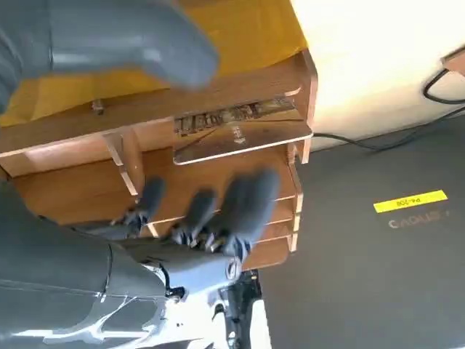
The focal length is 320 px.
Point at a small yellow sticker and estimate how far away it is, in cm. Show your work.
Pixel: (431, 196)
Endpoints: (375, 208), (445, 194)
Size in pixels = sqrt((445 - 375)^2 + (208 - 194)^2) = 71 px
Real size: about 7.8 cm
Depth = focal length * real size / size in pixels = 320 * 7.8 / 71 = 35.2 cm
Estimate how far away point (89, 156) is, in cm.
23.3
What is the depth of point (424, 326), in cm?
28.7
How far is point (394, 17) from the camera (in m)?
0.225
